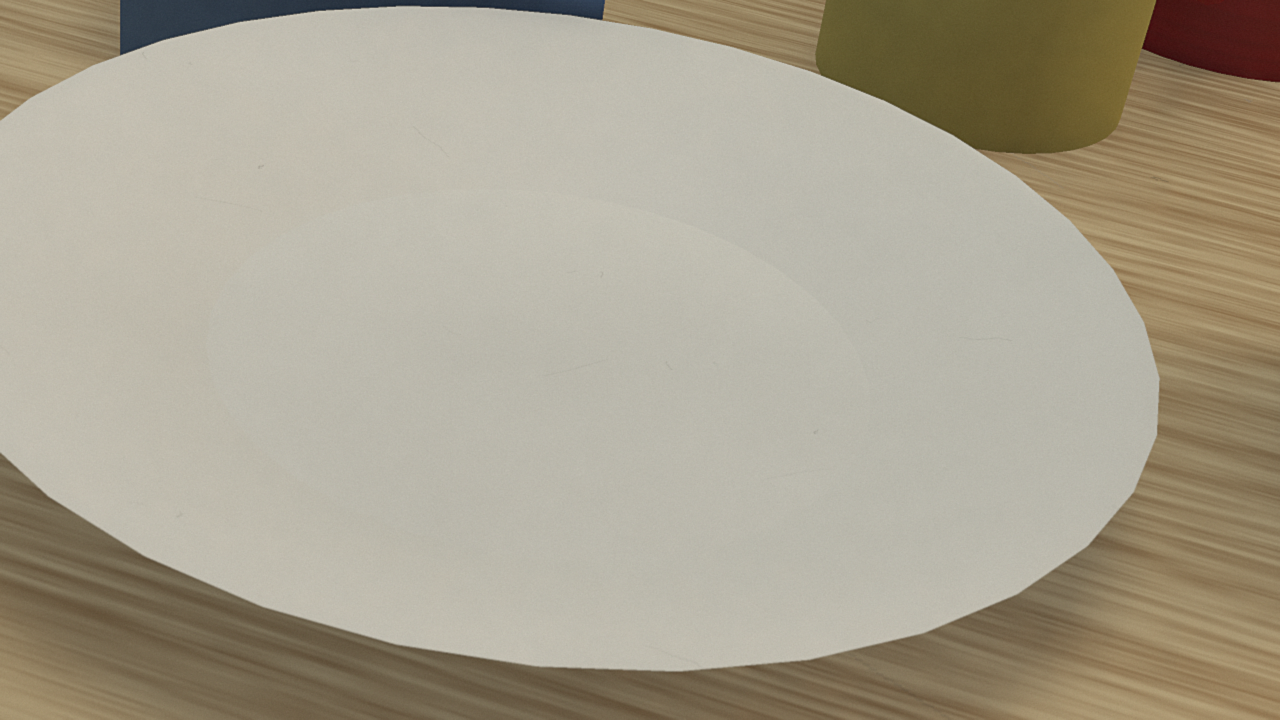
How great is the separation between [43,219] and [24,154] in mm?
13

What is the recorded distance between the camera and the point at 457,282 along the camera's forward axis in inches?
11.07

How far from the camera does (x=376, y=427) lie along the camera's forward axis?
0.249 metres

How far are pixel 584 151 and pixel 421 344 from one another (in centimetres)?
6.0

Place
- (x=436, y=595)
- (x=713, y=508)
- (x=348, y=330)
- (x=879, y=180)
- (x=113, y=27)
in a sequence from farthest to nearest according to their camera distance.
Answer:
(x=113, y=27), (x=879, y=180), (x=348, y=330), (x=713, y=508), (x=436, y=595)

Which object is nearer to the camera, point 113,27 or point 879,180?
point 879,180

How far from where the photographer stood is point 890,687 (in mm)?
227

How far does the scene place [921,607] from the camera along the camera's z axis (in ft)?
0.687

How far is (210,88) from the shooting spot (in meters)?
0.297

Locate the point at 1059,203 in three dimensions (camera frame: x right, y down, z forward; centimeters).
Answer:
(7.3, -2.7, 33.9)

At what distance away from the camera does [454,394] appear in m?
0.257

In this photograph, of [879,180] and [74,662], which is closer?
[74,662]

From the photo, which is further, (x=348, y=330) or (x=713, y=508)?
(x=348, y=330)

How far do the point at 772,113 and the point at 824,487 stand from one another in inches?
3.43

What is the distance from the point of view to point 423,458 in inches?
9.63

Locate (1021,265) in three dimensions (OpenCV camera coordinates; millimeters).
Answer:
(56, -14, 284)

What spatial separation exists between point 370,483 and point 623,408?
0.038 meters

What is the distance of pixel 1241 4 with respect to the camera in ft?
1.281

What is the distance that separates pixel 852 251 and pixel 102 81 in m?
0.115

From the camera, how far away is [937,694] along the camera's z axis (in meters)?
0.227

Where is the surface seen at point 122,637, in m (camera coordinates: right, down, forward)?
(-0.057, 0.031, 0.216)

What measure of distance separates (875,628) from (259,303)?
0.107m

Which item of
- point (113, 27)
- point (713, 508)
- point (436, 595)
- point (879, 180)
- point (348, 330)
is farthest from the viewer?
point (113, 27)
